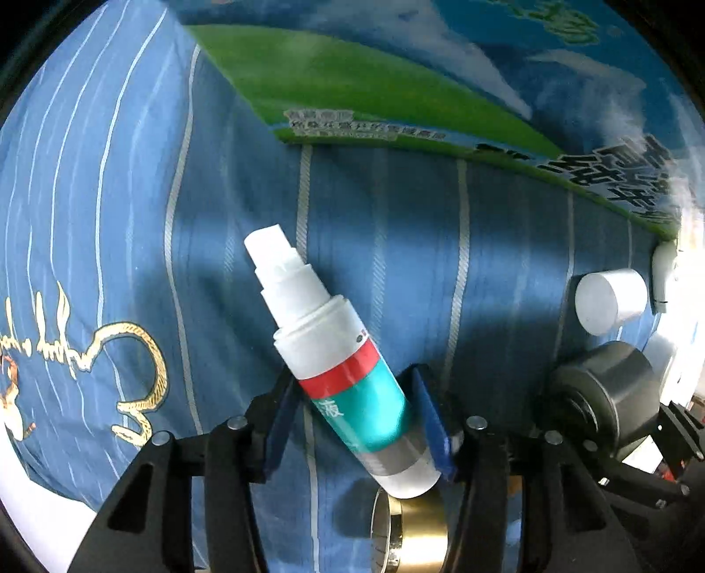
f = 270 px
Q1. what's the real distance the white spray bottle seen at (334, 352) to the blue striped cloth seen at (131, 220)
A1. The 3D distance between the white spray bottle seen at (334, 352) and the blue striped cloth seen at (131, 220) comes to 0.119 m.

Q2. Where along the depth axis is the white spray bottle seen at (334, 352), counting from the camera?
A2. The white spray bottle seen at (334, 352) has a depth from the camera of 0.082 m.

Q3. Distance, point (417, 196) to point (551, 195)?
A3. A string stretched from point (417, 196) to point (551, 195) would measure 0.072 m.

Q4. How far is the blue striped cloth seen at (131, 220) from where the picture was taken?
A4. Relative to the camera, the blue striped cloth seen at (131, 220) sits at a depth of 0.096 m.

Q5. Along the viewing direction, how far away is point (502, 304)?
A5. In this image, the depth of point (502, 304) is roughly 0.109 m.

Q6. Find the distance between point (317, 242) and the camera.
A6. Point (317, 242) appears at a camera distance of 0.103 m.

Q7. What's the depth to point (551, 195)?
A7. The distance between the lens and point (551, 195) is 0.099 m.

